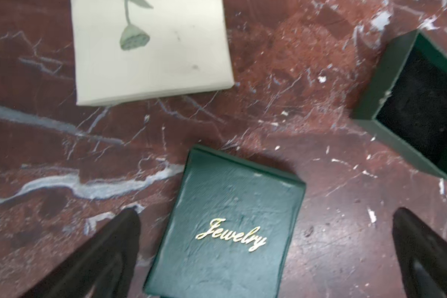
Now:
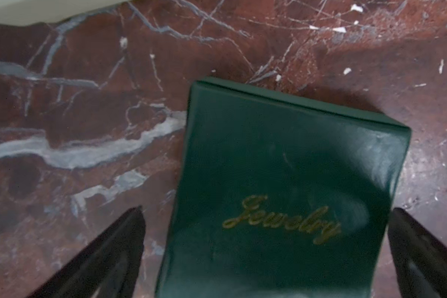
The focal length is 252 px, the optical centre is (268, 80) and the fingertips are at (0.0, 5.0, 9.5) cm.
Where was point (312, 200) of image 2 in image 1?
[251, 223]
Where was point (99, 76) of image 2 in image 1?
[126, 137]
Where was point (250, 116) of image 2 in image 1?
[221, 170]
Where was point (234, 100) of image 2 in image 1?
[213, 160]
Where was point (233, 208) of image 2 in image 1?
[204, 226]
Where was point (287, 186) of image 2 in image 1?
[237, 213]
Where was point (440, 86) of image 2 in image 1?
[327, 161]
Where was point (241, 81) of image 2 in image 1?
[216, 148]
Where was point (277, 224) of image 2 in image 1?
[229, 237]
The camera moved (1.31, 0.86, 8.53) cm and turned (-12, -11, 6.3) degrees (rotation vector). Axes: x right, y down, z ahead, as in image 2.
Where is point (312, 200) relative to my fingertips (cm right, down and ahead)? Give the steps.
Same point in image 1: (251, 223)
Lens distortion: small, but non-square pixels can throw off triangulation
Estimated depth ≈ 9.2 cm
Right of the camera ≈ 1.6 cm
Down from the camera ≈ 4.1 cm
From the fingertips = (right, down, depth) − fingertips = (1.6, 4.1, 9.2) − (0.0, 5.0, 9.5) = (1.6, -0.9, -0.3) cm
Between the fingers? yes
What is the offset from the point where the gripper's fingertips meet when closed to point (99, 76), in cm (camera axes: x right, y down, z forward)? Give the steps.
Same point in image 1: (126, 137)
Lens distortion: small
Corrected for the turn = (126, 137) rotated by (12, 11, -6.3) degrees = (191, 92)
Shift in x = 191 − 99 = 92 px
Pixels from centre = 191 − 268 = -77 px
Depth = (focal length × move right − pixels from centre × move ahead) ÷ shift = (252 × 1.31 − (-77) × 8.53) ÷ 92 = (330.12 − (-656.81)) ÷ 92 = 986.93 ÷ 92 = 10.7 cm
Right of the camera = (x − centre x) × depth ÷ focal length = (99 − 268) × 10.7 ÷ 252 = -7.2 cm
Down from the camera = (y − centre y) × depth ÷ focal length = (76 − 80) × 10.7 ÷ 252 = -0.2 cm
From the fingertips = (right, down, depth) − fingertips = (-7.2, -0.2, 10.7) − (0.0, 5.0, 9.5) = (-7.2, -5.2, 1.2) cm
Between the fingers? no
